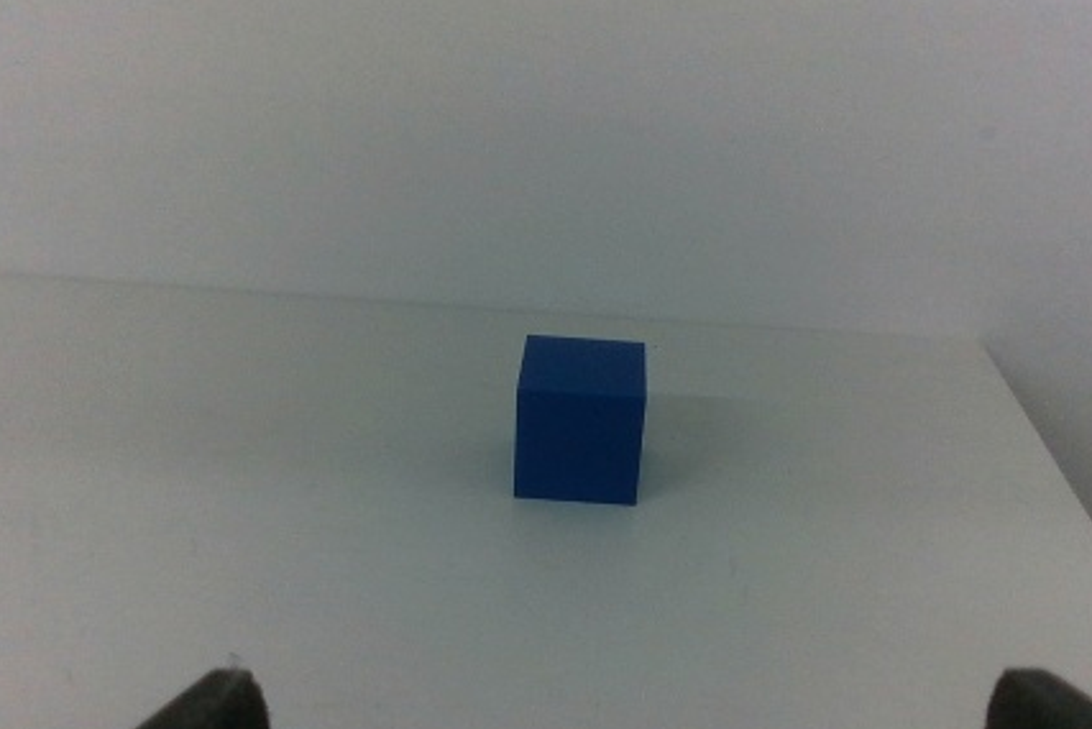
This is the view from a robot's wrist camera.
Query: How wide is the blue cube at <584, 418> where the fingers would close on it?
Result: 51 millimeters
